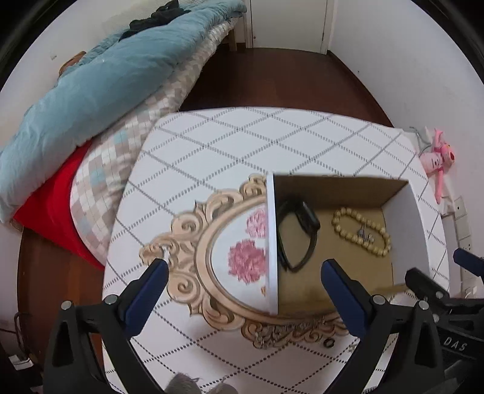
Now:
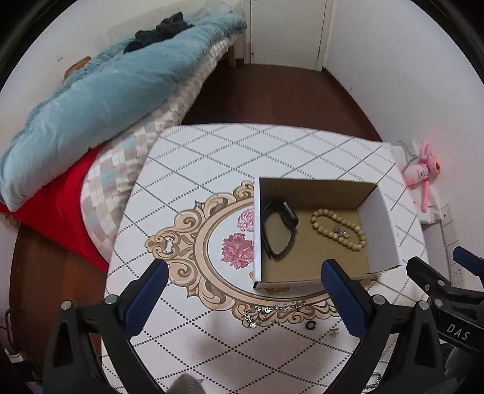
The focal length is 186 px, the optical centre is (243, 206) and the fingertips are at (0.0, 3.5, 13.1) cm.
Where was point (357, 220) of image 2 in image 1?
[381, 220]
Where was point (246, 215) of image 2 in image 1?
[257, 218]
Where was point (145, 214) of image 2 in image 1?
[139, 218]
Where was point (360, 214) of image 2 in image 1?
[385, 213]
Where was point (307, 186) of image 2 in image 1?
[329, 182]
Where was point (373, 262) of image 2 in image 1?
[399, 269]
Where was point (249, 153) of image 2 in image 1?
[257, 141]
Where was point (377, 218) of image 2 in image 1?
[405, 220]
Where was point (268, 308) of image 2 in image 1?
[282, 328]
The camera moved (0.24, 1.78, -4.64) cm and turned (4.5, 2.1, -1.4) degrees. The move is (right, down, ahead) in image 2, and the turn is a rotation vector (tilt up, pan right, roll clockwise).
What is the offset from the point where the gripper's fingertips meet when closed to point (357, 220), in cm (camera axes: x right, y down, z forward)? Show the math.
Match in image 1: (381, 220)
Lens distortion: too large to triangulate
Depth by eye ≈ 25.6 cm
Right of the camera ≈ 18.1 cm
Down from the camera ≈ 2.3 cm
From the fingertips = (right, down, depth) - fingertips = (18.1, 2.3, 25.6) - (0.0, 3.5, 13.1) = (18.1, -1.2, 12.5) cm
Between the fingers? no
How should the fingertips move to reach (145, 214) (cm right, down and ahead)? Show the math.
Match in image 1: (139, 218)
Lens distortion: too large to triangulate
Depth by eye ≈ 26.7 cm
Right of the camera ≈ -15.5 cm
Down from the camera ≈ 1.4 cm
From the fingertips = (right, down, depth) - fingertips = (-15.5, 1.4, 26.7) - (0.0, 3.5, 13.1) = (-15.5, -2.1, 13.6) cm
Between the fingers? no
